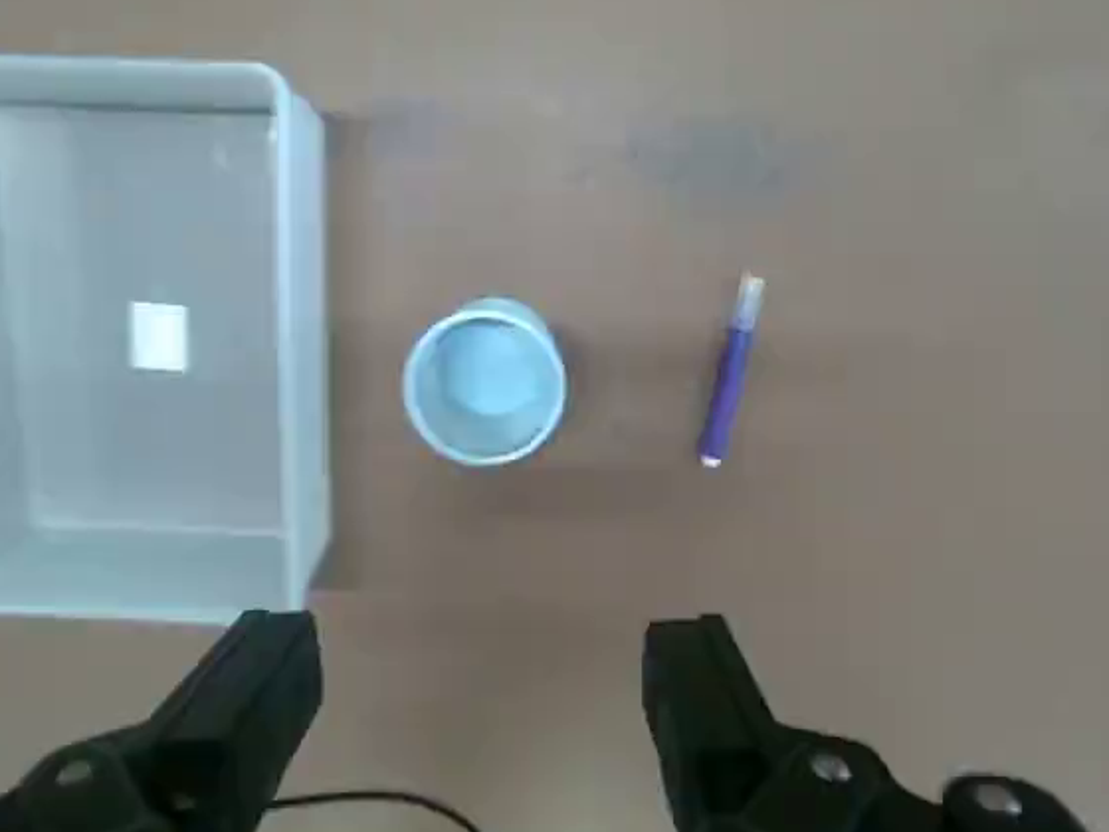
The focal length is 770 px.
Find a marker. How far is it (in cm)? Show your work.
Position in the image: (729, 383)
Edge pixels: (710, 466), (754, 277)
Apparent size = √((754 − 710)² + (466 − 277)²) = 194 px
Actual size ≈ 13.1 cm
Distance = focal length × actual size / apparent size = 770 × 13.1 / 194 = 52.0 cm
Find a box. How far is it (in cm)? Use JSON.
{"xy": [303, 302], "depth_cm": 45.4}
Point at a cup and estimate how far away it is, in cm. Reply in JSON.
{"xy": [486, 387], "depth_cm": 51.7}
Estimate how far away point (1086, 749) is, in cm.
59.0
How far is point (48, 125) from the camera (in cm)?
49.2
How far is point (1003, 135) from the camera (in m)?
0.49
